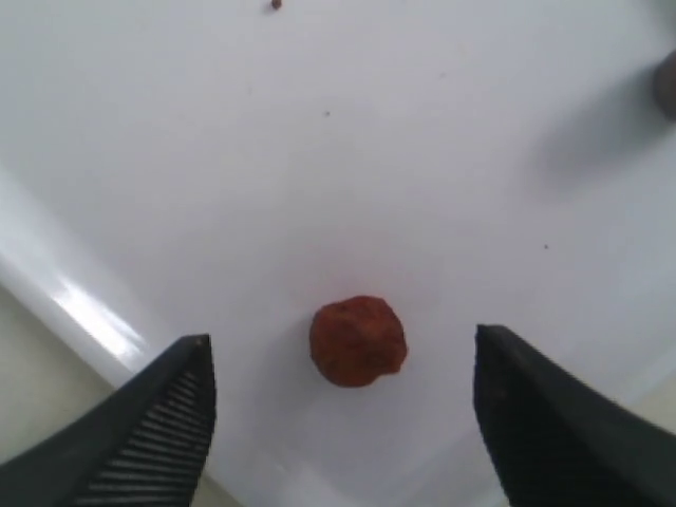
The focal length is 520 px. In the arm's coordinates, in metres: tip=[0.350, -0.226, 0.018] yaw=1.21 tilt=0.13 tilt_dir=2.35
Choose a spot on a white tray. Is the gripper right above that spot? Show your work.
White tray: pixel (349, 138)
Where the gripper would land: (341, 355)
Gap right in the image ≈ 0.004 m
Gap up in the image ≈ 0.050 m
Image right, in the arm's axes = (cos(yaw), sin(yaw)) = (cos(1.21), sin(1.21)) = (0.353, 0.936)
Image up, in the arm's axes = (-sin(yaw), cos(yaw)) = (-0.936, 0.353)
Move = gap right * image right + gap up * image up = 0.004 * (0.353, 0.936) + 0.050 * (-0.936, 0.353) = (-0.045, 0.021) m
Target = tip + move = (0.350, -0.226) + (-0.045, 0.021) = (0.305, -0.205) m
Length of the move = sqrt((-0.045)^2 + 0.021^2) = 0.050 m
Lined up (within 0.02 m)? 0.050 >= 0.02, so no
